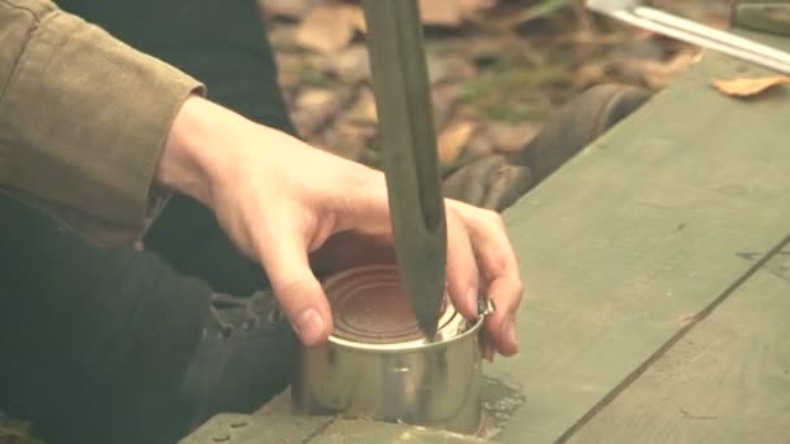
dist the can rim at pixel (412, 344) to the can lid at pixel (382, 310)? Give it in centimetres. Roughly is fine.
4 cm.
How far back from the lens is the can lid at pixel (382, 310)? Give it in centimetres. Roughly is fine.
127 cm.
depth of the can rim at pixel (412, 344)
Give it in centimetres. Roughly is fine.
124 cm.
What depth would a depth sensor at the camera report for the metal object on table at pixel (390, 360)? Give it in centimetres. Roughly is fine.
124 cm.
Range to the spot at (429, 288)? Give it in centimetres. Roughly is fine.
116 cm.
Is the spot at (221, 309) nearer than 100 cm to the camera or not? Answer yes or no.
No.
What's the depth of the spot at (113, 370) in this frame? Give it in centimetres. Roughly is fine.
159 cm.
